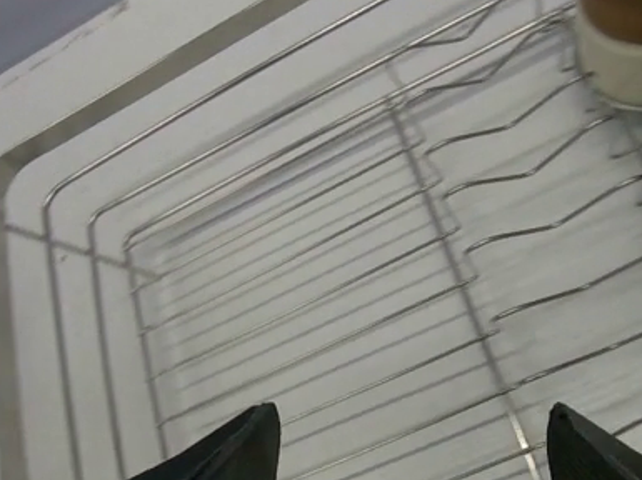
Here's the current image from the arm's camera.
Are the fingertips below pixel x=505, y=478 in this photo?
No.

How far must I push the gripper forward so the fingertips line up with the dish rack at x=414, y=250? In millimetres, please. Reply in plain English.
Counting only the direction the gripper points, the dish rack is ahead of the jaw tips by 191 mm.

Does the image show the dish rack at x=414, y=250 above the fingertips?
Yes.

